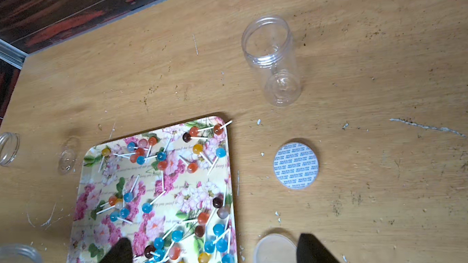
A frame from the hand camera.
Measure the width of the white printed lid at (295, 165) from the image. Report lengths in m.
Probably around 0.053m.

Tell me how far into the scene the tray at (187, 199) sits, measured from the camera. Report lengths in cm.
It's 33.7cm away.

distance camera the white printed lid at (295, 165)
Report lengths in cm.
Its depth is about 28.3cm.

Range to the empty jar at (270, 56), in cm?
About 23.1cm.

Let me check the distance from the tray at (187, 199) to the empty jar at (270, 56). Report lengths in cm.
Around 22.0cm, point to point.

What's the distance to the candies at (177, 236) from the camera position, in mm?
It's 315mm away.

